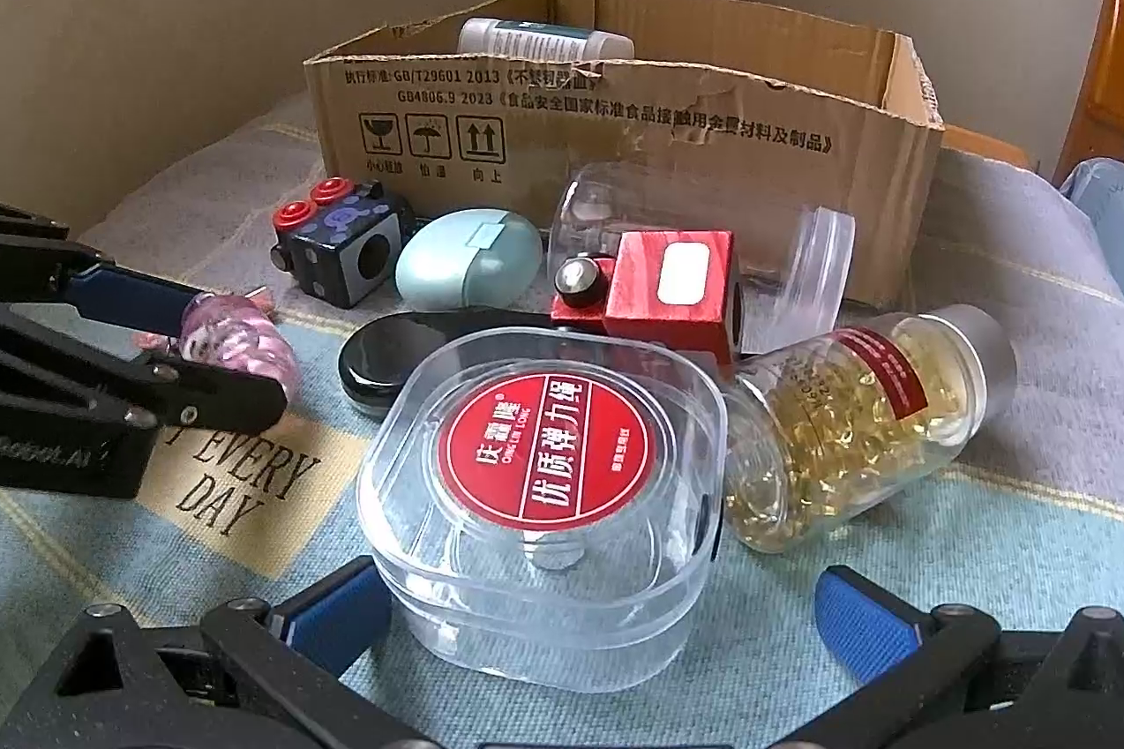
Query: how wide would u say the red label at <544, 499> is
(Unit: mm)
Result: ~45 mm
Query: What's the distance from my viewpoint to the capsule bottle at <857, 429> in mm?
Result: ~141 mm
Query: What's the spatial distance between the mint oval case at <469, 261> and the capsule bottle at <857, 429> in mm?
Result: ~137 mm
Query: Give an estimate of the distance between the red label at <544, 499> and the red block at <655, 296>. (Unit: mm)
Result: ~56 mm
